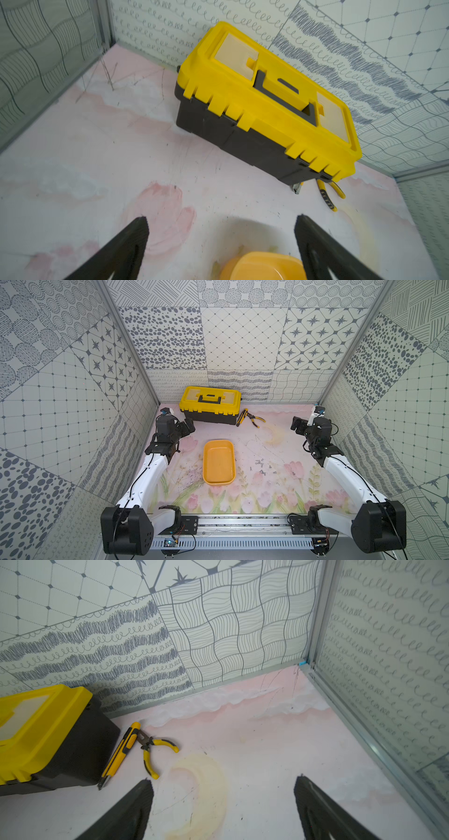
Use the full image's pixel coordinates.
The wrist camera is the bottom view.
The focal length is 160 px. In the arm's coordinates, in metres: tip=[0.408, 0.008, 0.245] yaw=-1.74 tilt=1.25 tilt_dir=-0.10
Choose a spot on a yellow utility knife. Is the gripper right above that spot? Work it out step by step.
Yellow utility knife: pixel (121, 751)
Going straight down, the gripper lands at: (252, 836)
Gap right in the image ≈ -0.303 m
Gap up in the image ≈ 0.155 m
Image right, in the arm's axes = (cos(yaw), sin(yaw)) = (cos(-1.74), sin(-1.74)) = (-0.168, -0.986)
Image up, in the arm's axes = (-sin(yaw), cos(yaw)) = (0.986, -0.168)
Move = gap right × image right + gap up × image up = -0.303 × (-0.168, -0.986) + 0.155 × (0.986, -0.168) = (0.204, 0.273) m
Target = tip + move = (0.408, 0.008) + (0.204, 0.273) = (0.612, 0.281) m
Length of the move = √(0.204² + 0.273²) = 0.341 m
Lined up (within 0.02 m)? 0.341 ≥ 0.02, so no
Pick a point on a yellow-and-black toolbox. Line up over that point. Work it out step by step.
Yellow-and-black toolbox: pixel (48, 730)
Going straight down, the gripper lands at: (252, 836)
Gap right in the image ≈ -0.354 m
Gap up in the image ≈ 0.135 m
Image right, in the arm's axes = (cos(yaw), sin(yaw)) = (cos(-1.74), sin(-1.74)) = (-0.168, -0.986)
Image up, in the arm's axes = (-sin(yaw), cos(yaw)) = (0.986, -0.168)
Move = gap right × image right + gap up × image up = -0.354 × (-0.168, -0.986) + 0.135 × (0.986, -0.168) = (0.193, 0.326) m
Target = tip + move = (0.408, 0.008) + (0.193, 0.326) = (0.601, 0.334) m
Length of the move = √(0.193² + 0.326²) = 0.379 m
Already lined up (within 0.02 m)? 0.379 ≥ 0.02, so no
